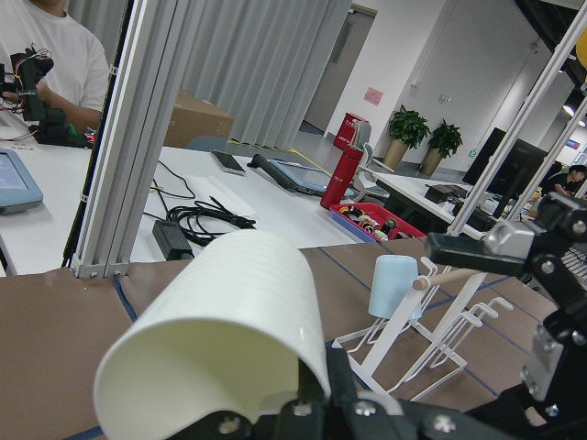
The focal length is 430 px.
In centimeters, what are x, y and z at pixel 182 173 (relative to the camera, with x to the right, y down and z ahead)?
(-32.0, -13.7, 120.9)

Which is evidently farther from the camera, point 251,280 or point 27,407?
point 27,407

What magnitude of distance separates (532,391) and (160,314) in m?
0.182

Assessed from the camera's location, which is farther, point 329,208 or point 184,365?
point 329,208

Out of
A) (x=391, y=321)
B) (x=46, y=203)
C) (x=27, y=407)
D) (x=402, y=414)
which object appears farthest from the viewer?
(x=46, y=203)

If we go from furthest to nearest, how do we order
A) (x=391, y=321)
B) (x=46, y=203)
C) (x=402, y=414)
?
(x=46, y=203)
(x=391, y=321)
(x=402, y=414)

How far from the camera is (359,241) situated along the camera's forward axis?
128.5cm

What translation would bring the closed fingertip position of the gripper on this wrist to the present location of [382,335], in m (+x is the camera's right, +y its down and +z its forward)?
(0.105, 0.096, 0.412)

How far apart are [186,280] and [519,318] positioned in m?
1.097

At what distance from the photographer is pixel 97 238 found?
0.524m

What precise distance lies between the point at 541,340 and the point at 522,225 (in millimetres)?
66

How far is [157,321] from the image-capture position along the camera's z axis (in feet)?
0.401

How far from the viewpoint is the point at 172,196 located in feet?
3.447

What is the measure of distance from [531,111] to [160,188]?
3.551ft

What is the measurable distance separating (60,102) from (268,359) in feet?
4.232

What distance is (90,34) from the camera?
1.451 meters

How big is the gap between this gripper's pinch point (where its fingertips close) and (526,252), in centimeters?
14.8

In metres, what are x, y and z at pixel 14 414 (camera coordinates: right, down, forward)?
(-0.245, 0.168, 0.367)

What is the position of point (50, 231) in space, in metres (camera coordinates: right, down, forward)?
(-0.425, 0.017, 0.738)

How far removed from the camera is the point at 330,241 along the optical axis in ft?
3.945

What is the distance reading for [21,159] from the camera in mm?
918

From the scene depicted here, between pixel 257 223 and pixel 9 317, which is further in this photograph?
pixel 257 223

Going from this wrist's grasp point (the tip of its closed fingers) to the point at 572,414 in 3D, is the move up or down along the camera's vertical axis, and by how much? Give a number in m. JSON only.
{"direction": "down", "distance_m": 0.031}

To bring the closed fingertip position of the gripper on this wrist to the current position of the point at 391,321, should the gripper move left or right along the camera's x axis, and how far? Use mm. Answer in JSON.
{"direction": "right", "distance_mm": 114}

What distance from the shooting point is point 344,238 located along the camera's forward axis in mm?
1259

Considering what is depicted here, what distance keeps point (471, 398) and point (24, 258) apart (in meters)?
0.729

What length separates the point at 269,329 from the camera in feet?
0.393
